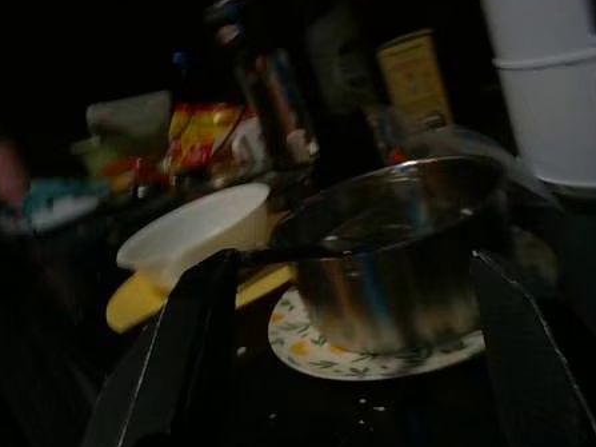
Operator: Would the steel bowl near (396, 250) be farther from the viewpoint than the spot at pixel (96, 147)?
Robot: No
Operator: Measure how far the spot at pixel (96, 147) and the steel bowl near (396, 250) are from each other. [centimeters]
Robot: 95 cm or so.
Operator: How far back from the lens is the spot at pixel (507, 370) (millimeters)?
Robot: It's roughly 90 mm from the lens.
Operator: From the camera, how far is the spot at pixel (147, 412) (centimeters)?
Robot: Approximately 7 cm.
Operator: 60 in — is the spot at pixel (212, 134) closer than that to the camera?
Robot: Yes
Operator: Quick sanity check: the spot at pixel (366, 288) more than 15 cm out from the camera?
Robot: Yes
